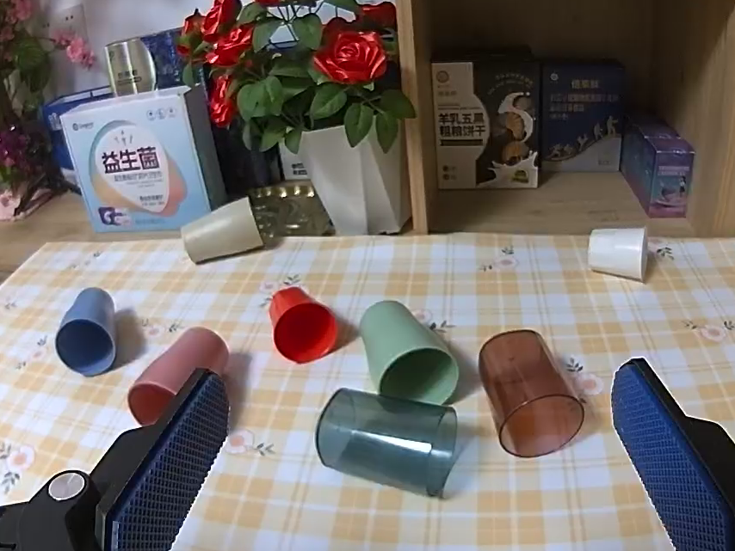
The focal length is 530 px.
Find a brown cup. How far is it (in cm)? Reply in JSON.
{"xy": [528, 392], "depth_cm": 36.9}
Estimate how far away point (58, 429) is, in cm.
41.8
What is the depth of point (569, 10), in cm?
85.1
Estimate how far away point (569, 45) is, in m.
0.88
